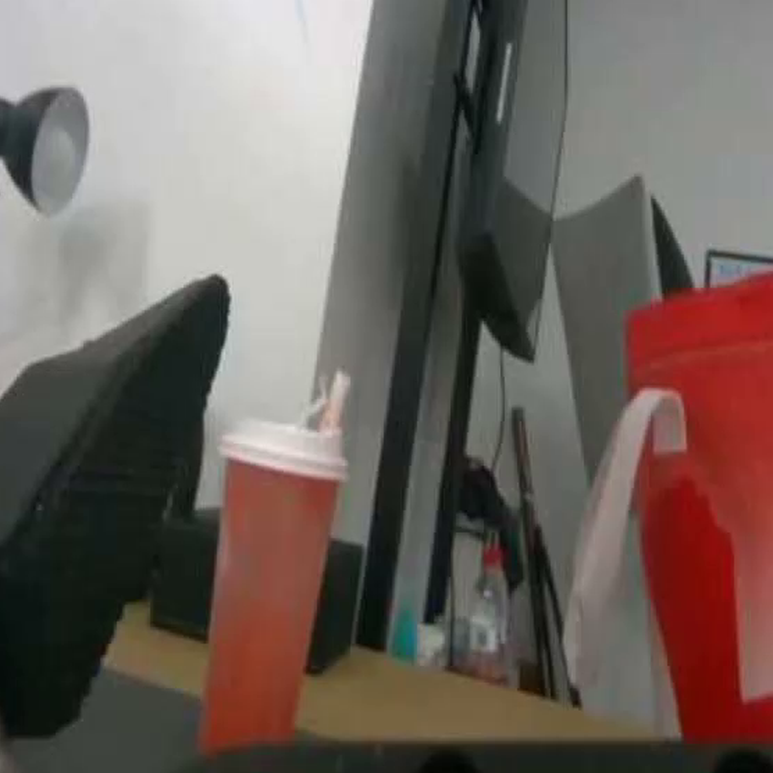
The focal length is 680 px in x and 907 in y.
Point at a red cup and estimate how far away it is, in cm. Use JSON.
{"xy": [266, 584], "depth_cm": 42.4}
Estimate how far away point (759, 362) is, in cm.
29.8
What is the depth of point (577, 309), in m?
1.959
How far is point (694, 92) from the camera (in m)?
2.783
